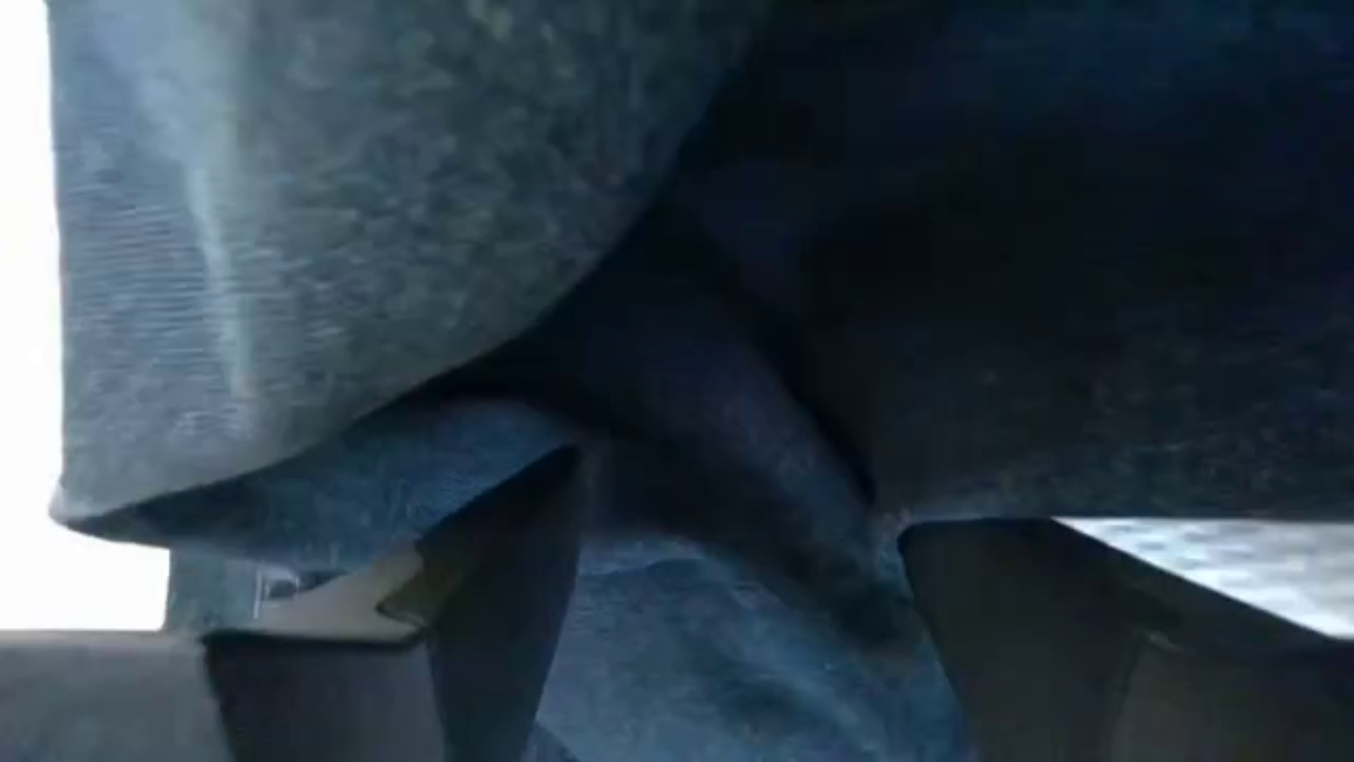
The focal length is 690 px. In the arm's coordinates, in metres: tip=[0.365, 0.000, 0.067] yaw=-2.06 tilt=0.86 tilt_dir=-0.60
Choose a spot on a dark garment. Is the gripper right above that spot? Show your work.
Dark garment: at (720, 458)
Where the gripper would land: (735, 507)
Gap right in the image ≈ -0.003 m
Gap up in the image ≈ 0.008 m
Image right, in the arm's axes = (cos(yaw), sin(yaw)) = (cos(-2.06), sin(-2.06)) = (-0.470, -0.883)
Image up, in the arm's axes = (-sin(yaw), cos(yaw)) = (0.883, -0.470)
Move = gap right * image right + gap up * image up = -0.003 * (-0.470, -0.883) + 0.008 * (0.883, -0.470) = (0.008, -0.001) m
New position = tip + move = (0.365, 0.000) + (0.008, -0.001) = (0.373, -0.001) m
Distance to move = sqrt(0.008^2 + (-0.001)^2) = 0.008 m
Lined up (within 0.02 m)? 0.008 < 0.02, so yes
